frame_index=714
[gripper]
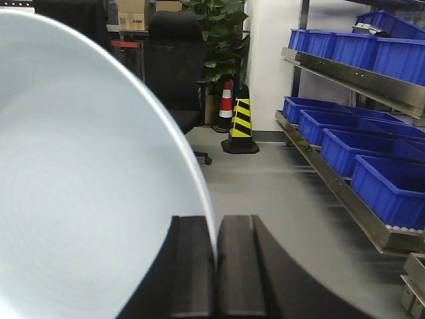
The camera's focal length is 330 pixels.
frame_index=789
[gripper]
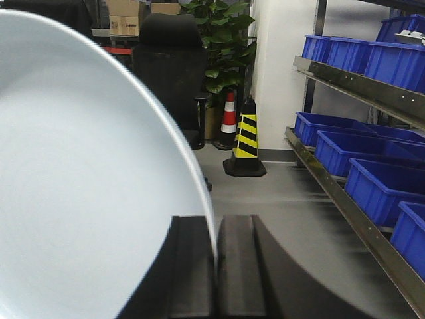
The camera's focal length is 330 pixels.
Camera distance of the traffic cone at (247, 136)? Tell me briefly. Its depth is about 250 centimeters.
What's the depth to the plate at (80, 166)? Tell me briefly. 16 centimeters from the camera.
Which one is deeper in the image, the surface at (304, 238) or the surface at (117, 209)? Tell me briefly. It's the surface at (304, 238).
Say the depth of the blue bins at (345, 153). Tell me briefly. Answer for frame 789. Somewhere near 173 centimeters.
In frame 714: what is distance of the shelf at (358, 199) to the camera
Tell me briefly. It's roughly 150 centimeters from the lens.
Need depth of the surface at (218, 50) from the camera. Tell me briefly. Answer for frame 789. Estimated at 282 centimeters.
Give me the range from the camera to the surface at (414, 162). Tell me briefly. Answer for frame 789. The depth is 174 centimeters.
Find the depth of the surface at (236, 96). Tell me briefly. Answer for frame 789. Somewhere near 305 centimeters.
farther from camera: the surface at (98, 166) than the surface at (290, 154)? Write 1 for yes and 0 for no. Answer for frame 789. 0
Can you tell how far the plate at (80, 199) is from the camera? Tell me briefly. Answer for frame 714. Somewhere near 17 centimeters.
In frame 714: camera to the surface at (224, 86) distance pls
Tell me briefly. 331 centimeters.
